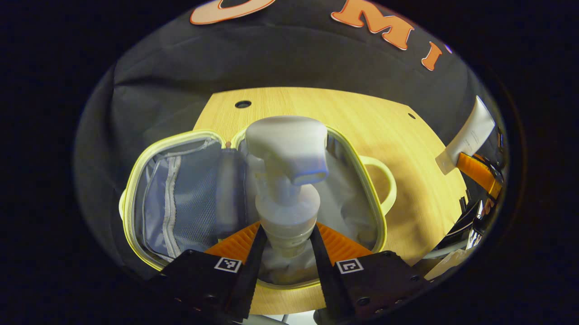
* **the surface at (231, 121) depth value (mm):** 395
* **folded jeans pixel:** Not in this picture.
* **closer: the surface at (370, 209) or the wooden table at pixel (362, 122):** surface at (370, 209)
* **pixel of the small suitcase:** (181, 198)
